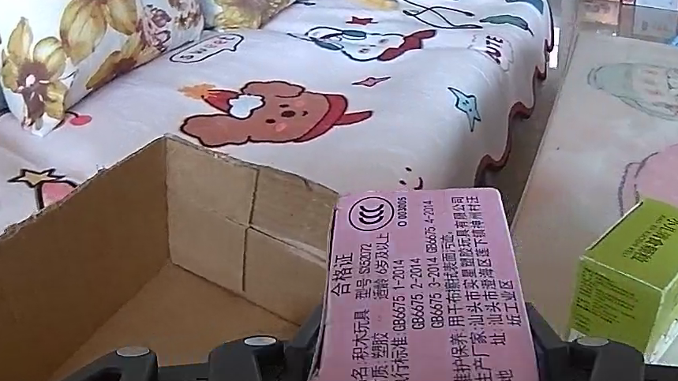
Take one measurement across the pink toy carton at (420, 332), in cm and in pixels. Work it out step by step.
Physical size: about 4.1 cm
Edge pixels: (319, 335), (531, 329)
Size in pixels = sqrt((531 - 319)^2 + (335 - 329)^2) = 212 px
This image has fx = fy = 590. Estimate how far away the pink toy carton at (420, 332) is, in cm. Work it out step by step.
Depth = focal length * physical size / size in pixels = 590 * 4.1 / 212 = 11.4 cm
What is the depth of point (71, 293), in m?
0.266
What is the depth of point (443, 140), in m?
0.760
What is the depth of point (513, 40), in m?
1.221
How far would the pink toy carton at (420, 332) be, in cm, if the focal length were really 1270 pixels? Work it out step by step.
Depth = focal length * physical size / size in pixels = 1270 * 4.1 / 212 = 24.6 cm
